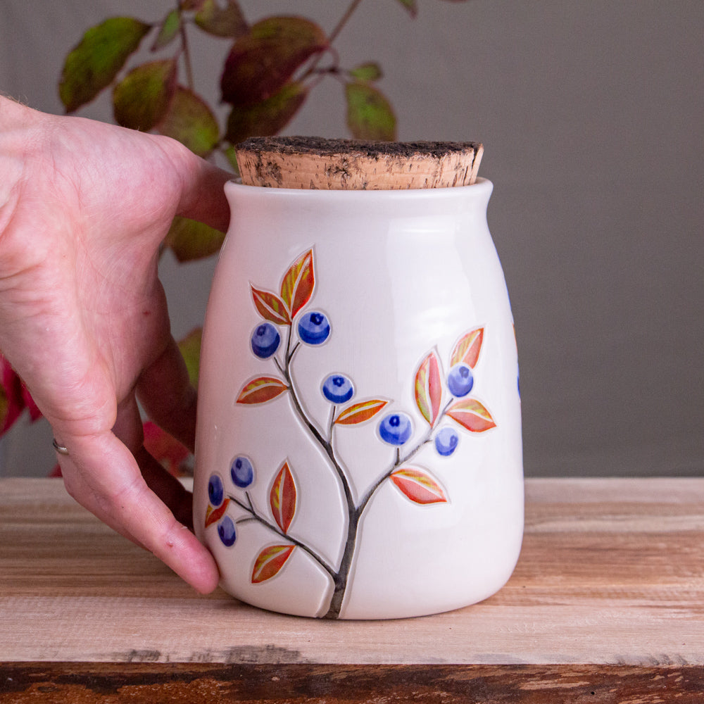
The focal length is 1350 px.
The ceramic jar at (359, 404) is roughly 10.1 centimeters across.
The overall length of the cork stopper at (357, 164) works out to 7.5 centimeters.
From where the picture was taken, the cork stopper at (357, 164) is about 42.1 centimeters away.
